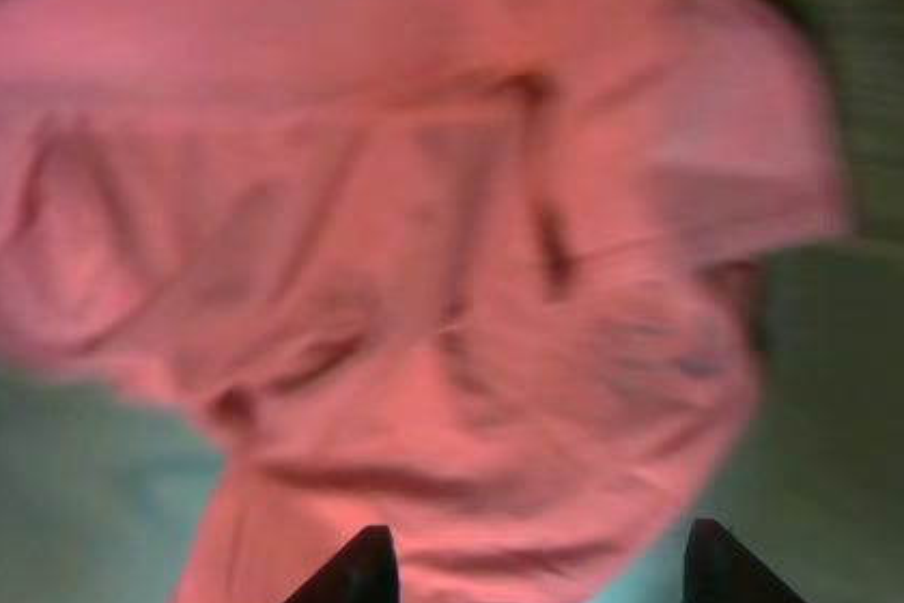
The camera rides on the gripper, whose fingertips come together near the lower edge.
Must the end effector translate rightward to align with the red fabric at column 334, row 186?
No.

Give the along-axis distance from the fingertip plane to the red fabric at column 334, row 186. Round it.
Roughly 0.30 m.

